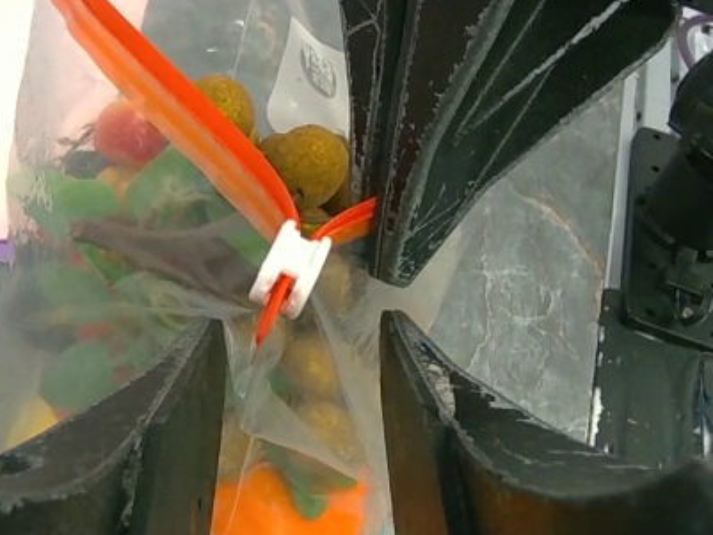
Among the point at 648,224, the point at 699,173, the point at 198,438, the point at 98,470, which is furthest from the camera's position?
the point at 648,224

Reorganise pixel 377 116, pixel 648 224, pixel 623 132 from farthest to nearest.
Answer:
pixel 623 132
pixel 648 224
pixel 377 116

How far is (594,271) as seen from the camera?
460 mm

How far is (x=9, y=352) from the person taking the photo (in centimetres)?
32.1

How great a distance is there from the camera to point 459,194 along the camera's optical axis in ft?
0.487

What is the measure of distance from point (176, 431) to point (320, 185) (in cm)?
14.0

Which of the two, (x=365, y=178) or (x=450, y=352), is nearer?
(x=365, y=178)

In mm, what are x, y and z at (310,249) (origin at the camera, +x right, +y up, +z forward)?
(-9, 3, 132)

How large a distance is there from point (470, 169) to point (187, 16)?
48.1cm

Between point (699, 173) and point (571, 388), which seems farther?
point (699, 173)

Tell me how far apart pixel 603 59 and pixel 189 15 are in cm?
48.6

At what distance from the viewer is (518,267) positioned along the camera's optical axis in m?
0.450

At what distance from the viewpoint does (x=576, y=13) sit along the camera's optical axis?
0.416 ft

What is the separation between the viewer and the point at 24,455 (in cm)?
7.5

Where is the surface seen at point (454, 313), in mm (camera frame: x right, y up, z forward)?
(57, -27, 418)

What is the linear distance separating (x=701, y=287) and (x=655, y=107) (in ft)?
0.674

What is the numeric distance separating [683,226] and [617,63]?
35.0cm

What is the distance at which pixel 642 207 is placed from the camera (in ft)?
1.592

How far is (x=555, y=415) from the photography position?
1.274 ft

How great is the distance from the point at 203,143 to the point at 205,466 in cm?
6.8

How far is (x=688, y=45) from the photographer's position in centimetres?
65.5

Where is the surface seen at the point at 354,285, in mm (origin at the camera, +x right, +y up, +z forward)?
(-1, -4, 159)

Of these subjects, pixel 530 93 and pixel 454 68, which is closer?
pixel 454 68
